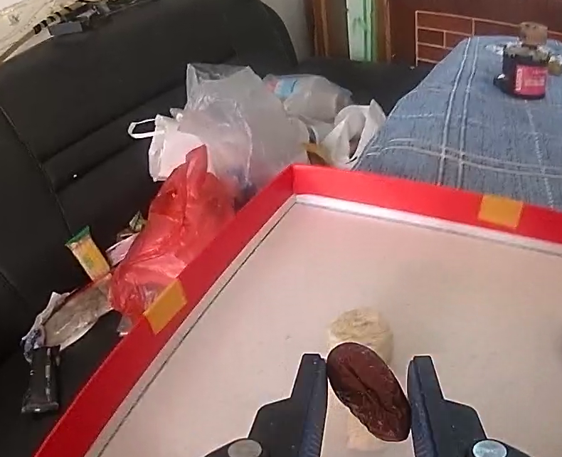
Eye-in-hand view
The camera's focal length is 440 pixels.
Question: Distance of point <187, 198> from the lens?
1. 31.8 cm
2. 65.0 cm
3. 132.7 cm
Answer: 2.

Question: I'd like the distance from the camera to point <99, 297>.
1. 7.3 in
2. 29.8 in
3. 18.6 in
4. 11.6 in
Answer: 2.

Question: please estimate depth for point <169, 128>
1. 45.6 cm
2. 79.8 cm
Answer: 2.

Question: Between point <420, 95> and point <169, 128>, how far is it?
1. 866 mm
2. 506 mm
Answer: 2.

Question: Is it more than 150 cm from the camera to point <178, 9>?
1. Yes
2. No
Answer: 2.

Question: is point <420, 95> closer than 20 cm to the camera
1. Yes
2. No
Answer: 2.

